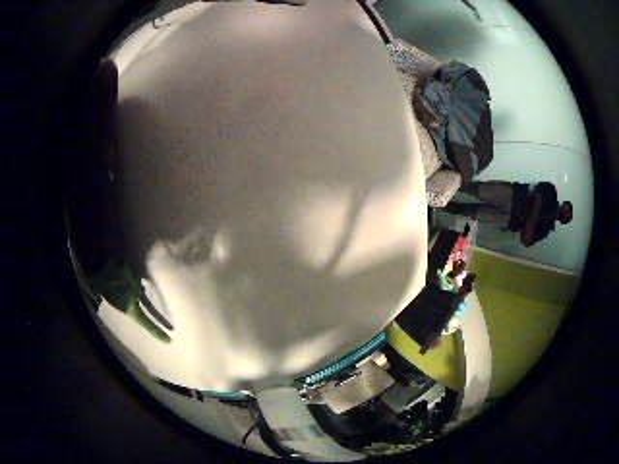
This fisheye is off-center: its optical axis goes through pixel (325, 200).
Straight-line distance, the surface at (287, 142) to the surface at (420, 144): 805 millimeters.
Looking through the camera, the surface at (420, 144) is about 660 millimeters away.
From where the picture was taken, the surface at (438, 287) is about 614 millimeters away.
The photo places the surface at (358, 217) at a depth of 116 millimeters.
